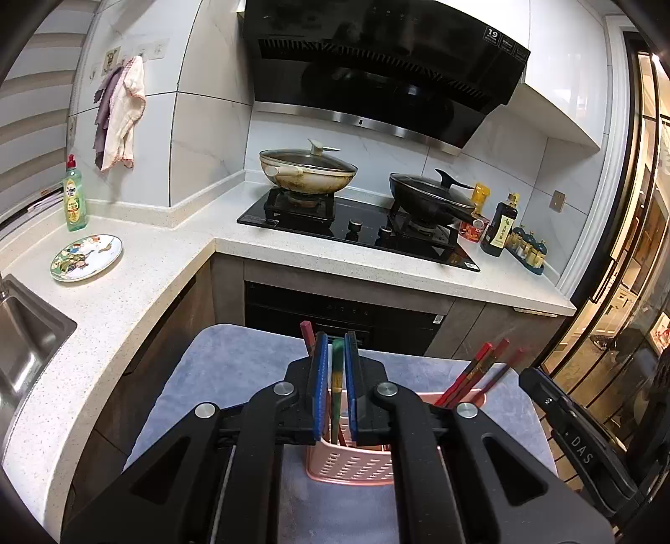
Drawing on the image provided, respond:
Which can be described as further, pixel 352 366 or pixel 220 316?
pixel 220 316

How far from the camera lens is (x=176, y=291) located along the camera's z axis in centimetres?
43.5

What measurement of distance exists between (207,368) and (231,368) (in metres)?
0.04

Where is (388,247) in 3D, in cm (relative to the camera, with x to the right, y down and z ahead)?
(15.0, -6.8, 72.6)

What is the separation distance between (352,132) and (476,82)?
0.56m

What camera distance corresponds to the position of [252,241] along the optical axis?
1.984 ft

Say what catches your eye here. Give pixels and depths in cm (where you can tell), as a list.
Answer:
- counter (138, 285): 37.6 cm
- stove (360, 230): 79.1 cm
- utensil holder (352, 465): 20.5 cm
- soap bottle (74, 195)
- plate (87, 257)
- padded mat (235, 377): 36.1 cm

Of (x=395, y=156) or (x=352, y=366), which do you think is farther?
(x=395, y=156)

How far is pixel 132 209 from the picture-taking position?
53.9cm

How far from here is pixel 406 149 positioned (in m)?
1.00

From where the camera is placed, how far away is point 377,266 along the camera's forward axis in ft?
2.06

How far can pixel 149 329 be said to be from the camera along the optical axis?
34.4 centimetres

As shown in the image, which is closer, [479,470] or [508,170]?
[479,470]

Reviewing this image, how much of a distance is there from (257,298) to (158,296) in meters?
0.34

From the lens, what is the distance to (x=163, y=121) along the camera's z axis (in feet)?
1.44

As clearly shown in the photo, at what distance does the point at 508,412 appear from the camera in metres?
0.36

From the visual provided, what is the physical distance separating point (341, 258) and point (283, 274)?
153mm

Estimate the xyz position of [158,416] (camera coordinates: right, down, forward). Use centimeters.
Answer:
(-25.4, 20.8, 26.0)
